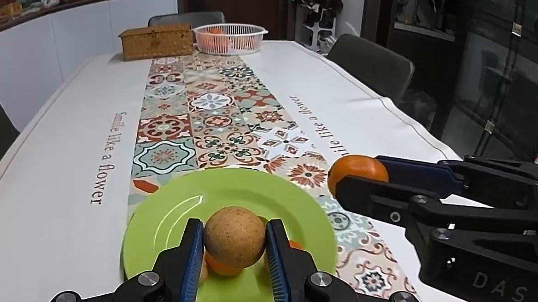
Which direction of camera yaw, right or left, would take the wicker box located at (170, 39) farther from the middle of the image?
right
Sliding the camera sideways to centre the wicker box located at (170, 39), which way should it move, right or left?
left
